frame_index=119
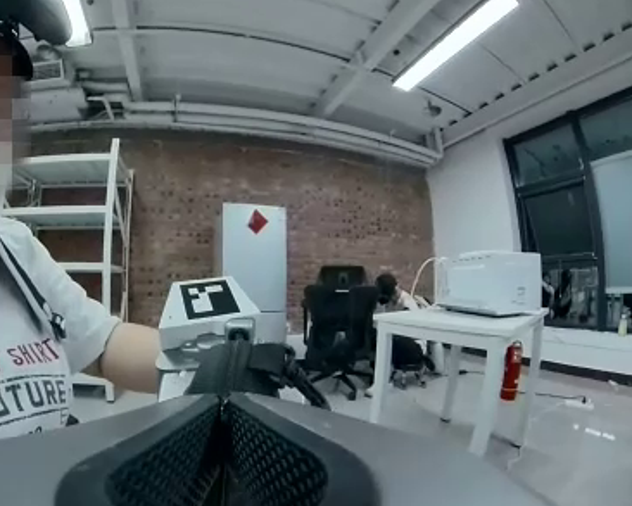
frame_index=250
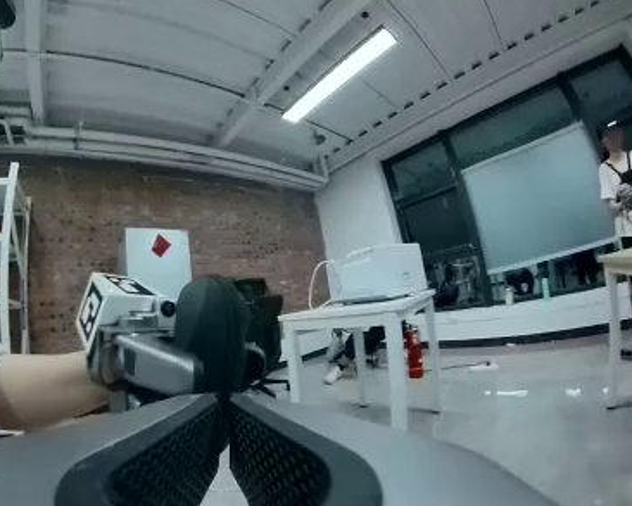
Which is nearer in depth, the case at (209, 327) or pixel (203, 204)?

In the depth comparison of the case at (209, 327) and pixel (203, 204), the closer one is the case at (209, 327).

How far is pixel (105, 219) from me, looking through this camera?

In this image, the depth of pixel (105, 219) is roughly 1.901 m.

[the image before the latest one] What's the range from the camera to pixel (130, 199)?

Looking through the camera, pixel (130, 199) is about 1.953 m away.

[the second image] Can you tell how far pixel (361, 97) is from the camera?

From the lens, pixel (361, 97) is about 2.944 m away.

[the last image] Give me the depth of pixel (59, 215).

Relative to the camera, pixel (59, 215) sits at a depth of 1.570 m.

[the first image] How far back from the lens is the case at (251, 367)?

The camera depth at the case at (251, 367) is 0.123 m.

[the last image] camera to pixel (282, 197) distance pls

From the look of it, pixel (282, 197) is 3.846 m from the camera.

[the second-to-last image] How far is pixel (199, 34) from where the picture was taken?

Seen from the camera, pixel (199, 34) lies at a depth of 1.564 m.

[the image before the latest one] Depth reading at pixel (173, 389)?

The z-distance from the camera to pixel (173, 389) is 0.162 m.

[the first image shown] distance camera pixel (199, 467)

Measured from the camera, pixel (199, 467) is 0.074 m away.

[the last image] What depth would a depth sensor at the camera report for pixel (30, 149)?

The z-distance from the camera to pixel (30, 149) is 1.340 m.

